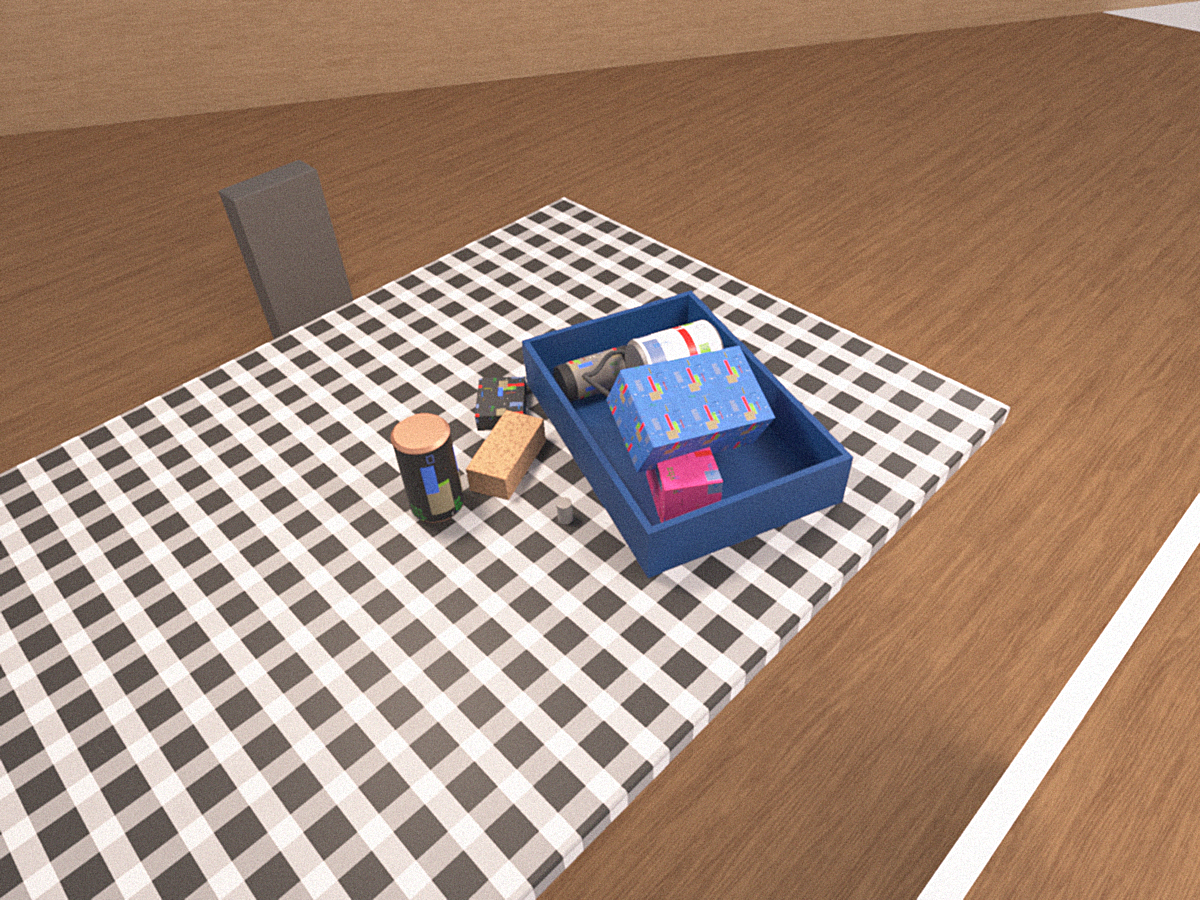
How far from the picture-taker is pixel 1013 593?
177.3 centimetres

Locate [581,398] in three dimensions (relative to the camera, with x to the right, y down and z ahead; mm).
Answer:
(-25, -70, 1146)

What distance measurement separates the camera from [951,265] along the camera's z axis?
2.676 meters

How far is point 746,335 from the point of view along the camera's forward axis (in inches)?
49.42

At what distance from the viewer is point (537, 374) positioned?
1118mm

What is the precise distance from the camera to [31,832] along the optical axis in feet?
2.497

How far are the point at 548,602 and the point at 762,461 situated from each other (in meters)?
0.331

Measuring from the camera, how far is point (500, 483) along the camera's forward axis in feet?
3.327

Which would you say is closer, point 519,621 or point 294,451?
point 519,621

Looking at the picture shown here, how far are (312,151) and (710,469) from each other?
3076 mm

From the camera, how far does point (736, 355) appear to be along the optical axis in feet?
3.267

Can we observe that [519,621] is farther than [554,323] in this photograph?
No

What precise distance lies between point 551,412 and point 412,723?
443 mm

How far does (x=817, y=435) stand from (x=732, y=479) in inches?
4.54

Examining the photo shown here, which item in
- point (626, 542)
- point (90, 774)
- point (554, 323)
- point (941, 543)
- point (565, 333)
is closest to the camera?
point (90, 774)

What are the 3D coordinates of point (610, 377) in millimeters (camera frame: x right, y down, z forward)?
(14, -97, 1137)

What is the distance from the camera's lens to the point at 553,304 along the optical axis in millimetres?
1331
